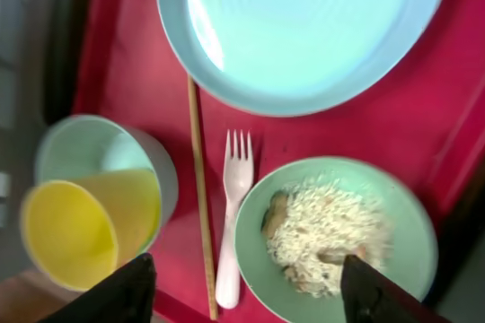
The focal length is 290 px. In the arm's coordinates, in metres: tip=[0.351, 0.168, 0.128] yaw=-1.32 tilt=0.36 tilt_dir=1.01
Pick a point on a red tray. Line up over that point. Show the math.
Red tray: at (417, 126)
Going straight down, the gripper lands at: (291, 179)
Error right in the picture ~ 0.081 m
Error up in the picture ~ 0.040 m
Picture right, in the arm's axes = (cos(yaw), sin(yaw)) = (cos(-1.32), sin(-1.32)) = (0.248, -0.969)
Picture up, in the arm's axes = (-sin(yaw), cos(yaw)) = (0.969, 0.248)
Move = error right * picture right + error up * picture up = 0.081 * (0.248, -0.969) + 0.040 * (0.969, 0.248) = (0.059, -0.069) m
New position = tip + move = (0.351, 0.168) + (0.059, -0.069) = (0.410, 0.099) m
Length of the move = sqrt(0.059**2 + (-0.069)**2) = 0.091 m
Already lined up (within 0.02 m)? 0.091 >= 0.02, so no
